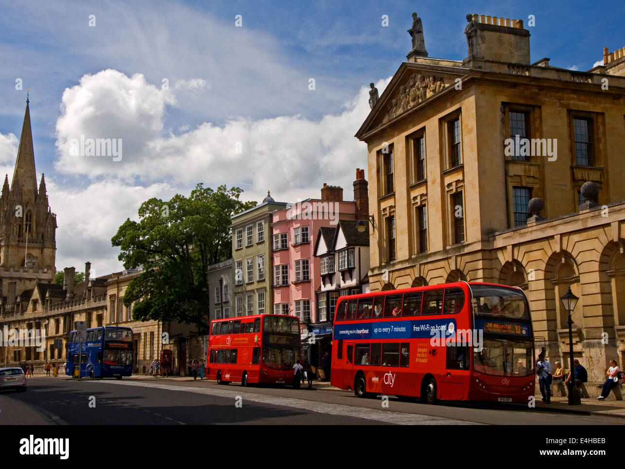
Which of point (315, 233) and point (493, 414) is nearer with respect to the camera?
point (493, 414)

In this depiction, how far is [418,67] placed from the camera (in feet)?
125

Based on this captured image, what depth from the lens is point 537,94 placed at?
114 feet

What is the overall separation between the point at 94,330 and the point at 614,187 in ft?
131

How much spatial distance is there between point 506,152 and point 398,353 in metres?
13.0

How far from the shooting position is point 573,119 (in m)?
35.7

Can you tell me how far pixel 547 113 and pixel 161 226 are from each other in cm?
3611

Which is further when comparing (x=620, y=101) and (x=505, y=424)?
(x=620, y=101)

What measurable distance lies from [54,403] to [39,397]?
6.13 metres

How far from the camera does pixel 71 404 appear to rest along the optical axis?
26703 mm

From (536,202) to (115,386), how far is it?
2528 cm

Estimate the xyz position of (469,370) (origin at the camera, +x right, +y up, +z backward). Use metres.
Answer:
(4.96, -4.28, -22.44)

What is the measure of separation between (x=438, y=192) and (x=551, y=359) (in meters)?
10.8

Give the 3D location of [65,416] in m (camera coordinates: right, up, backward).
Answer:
(-7.20, -5.29, -20.73)

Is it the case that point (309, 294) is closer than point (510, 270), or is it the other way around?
point (510, 270)

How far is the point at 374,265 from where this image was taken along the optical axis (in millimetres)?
42625

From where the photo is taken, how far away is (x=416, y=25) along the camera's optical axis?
40.3 m

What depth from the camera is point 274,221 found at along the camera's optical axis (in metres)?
56.1

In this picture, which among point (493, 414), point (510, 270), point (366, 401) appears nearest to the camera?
point (493, 414)

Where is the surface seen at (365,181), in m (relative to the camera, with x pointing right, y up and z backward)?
(4.05, 3.97, -53.94)

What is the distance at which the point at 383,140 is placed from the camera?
42.5 m

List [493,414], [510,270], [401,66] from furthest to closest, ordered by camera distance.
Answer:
[401,66]
[510,270]
[493,414]

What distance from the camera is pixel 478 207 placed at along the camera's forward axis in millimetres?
33375
